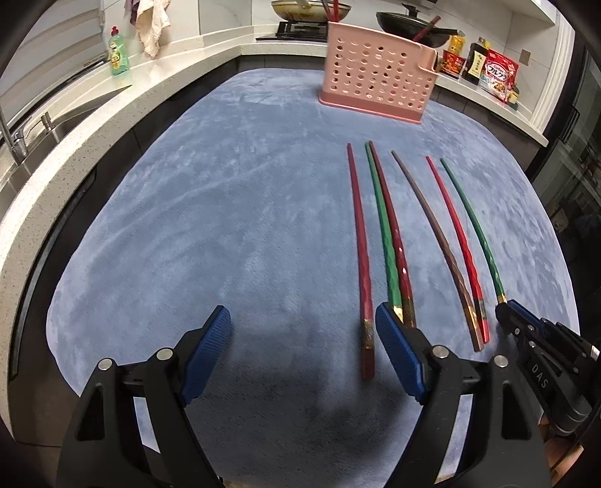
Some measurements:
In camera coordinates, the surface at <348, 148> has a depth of 0.25 metres.
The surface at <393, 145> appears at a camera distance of 0.27 metres.
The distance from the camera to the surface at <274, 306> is 0.15 metres.
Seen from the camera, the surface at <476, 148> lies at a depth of 0.32 metres.
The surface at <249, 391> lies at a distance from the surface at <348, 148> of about 0.25 metres.
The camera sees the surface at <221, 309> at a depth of 0.11 metres.
